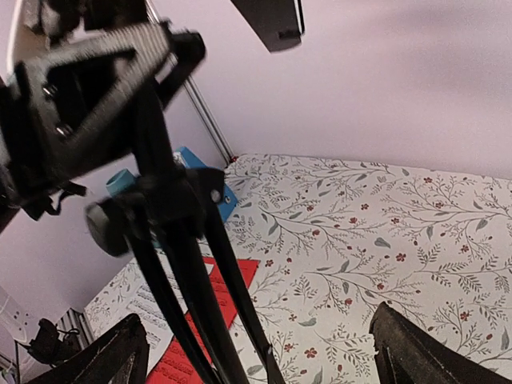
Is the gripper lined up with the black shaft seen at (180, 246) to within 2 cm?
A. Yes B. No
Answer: B
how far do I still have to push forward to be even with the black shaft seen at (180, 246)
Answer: 0.027 m
